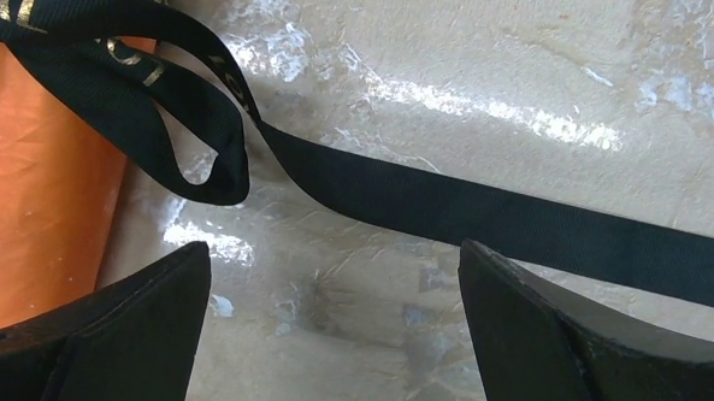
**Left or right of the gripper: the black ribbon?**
Left

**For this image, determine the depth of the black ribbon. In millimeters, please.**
115 mm

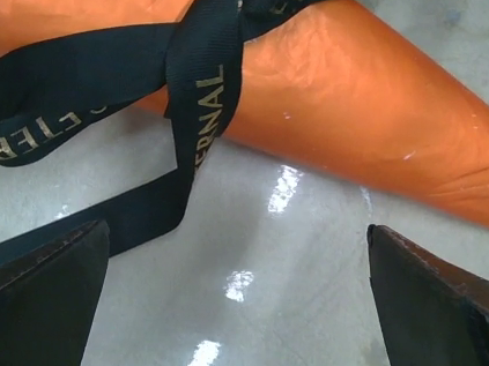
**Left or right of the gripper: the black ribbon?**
Left

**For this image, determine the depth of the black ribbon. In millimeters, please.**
149 mm

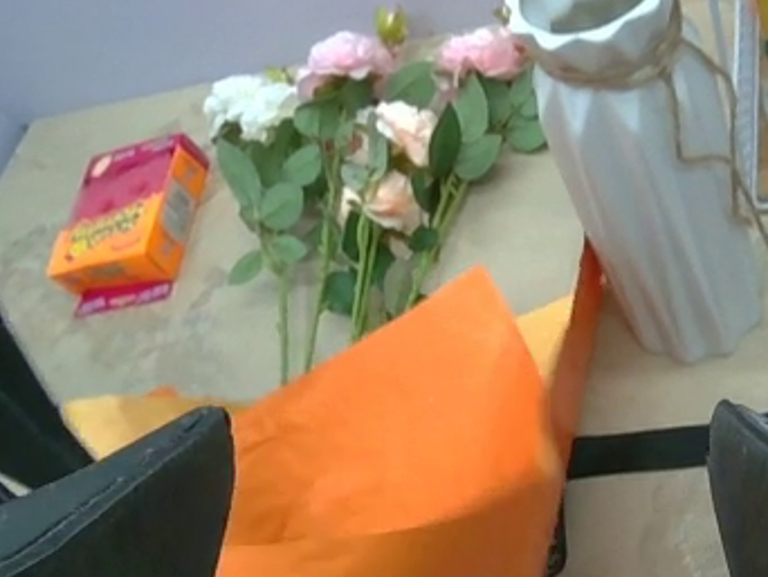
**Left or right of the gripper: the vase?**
Right

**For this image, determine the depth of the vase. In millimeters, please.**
355 mm

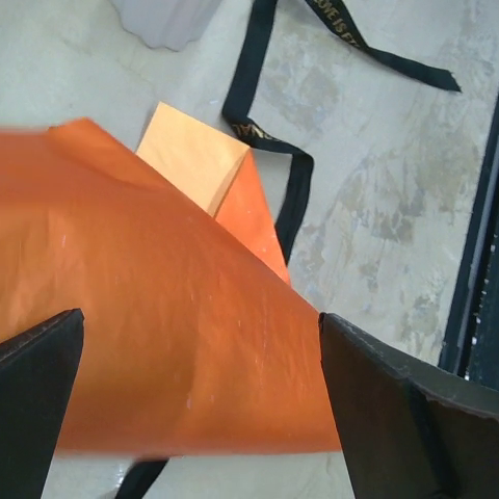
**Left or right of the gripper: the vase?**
Left

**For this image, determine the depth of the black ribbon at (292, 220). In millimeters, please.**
363 mm

